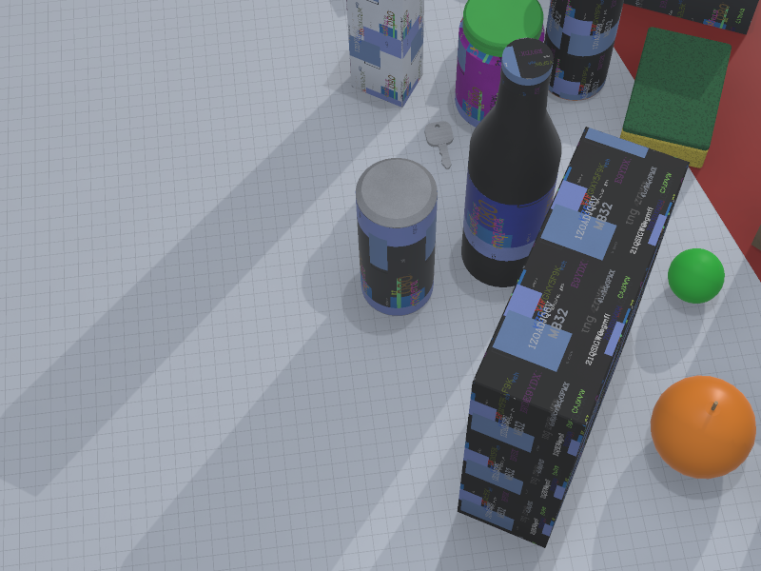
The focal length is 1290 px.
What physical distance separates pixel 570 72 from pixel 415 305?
224 millimetres

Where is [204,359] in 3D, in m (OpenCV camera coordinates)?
(-0.126, 0.053, 0.923)

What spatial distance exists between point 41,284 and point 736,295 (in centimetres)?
51.1

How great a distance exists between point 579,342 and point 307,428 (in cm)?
27.3

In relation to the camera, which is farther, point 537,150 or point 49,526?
point 49,526

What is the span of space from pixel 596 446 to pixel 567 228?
0.226m

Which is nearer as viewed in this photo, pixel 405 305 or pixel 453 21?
pixel 405 305

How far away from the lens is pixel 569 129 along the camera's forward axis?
1.011 meters

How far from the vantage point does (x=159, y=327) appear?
93.6 cm

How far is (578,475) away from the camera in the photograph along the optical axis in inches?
34.57

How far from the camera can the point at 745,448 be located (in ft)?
2.743

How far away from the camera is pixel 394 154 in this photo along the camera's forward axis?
100.3 centimetres

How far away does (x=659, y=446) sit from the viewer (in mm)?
851

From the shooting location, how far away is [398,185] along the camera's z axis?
2.728 ft

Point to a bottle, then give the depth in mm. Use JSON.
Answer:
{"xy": [511, 168], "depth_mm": 816}

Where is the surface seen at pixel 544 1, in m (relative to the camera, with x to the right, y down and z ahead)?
(0.136, -0.236, 1.072)

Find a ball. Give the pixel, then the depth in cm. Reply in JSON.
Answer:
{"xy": [695, 275], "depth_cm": 90.7}

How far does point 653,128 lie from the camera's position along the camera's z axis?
973 mm

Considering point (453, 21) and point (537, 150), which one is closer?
point (537, 150)
